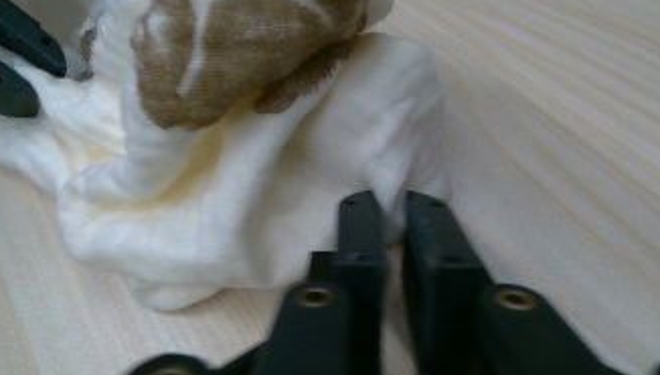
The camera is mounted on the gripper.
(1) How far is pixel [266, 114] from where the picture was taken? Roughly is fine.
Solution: 9 cm
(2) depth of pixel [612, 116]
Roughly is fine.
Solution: 14 cm
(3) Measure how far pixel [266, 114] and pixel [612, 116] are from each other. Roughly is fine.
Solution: 11 cm
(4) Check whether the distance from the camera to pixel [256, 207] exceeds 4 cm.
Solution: Yes
